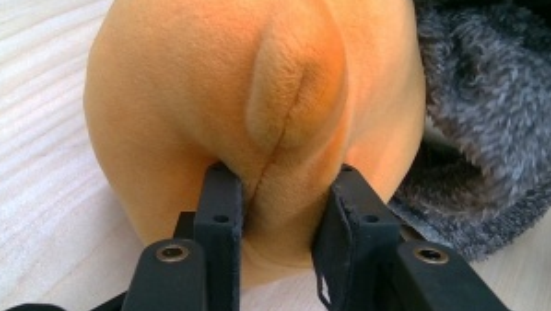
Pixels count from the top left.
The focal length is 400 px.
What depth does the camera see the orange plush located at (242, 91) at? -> 8.0 cm from the camera.
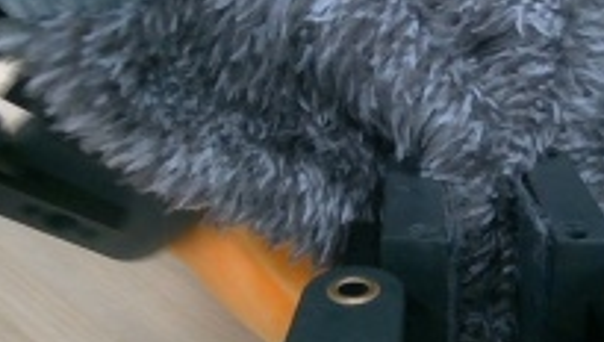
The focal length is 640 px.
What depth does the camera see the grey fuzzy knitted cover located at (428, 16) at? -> 10.5 cm from the camera.
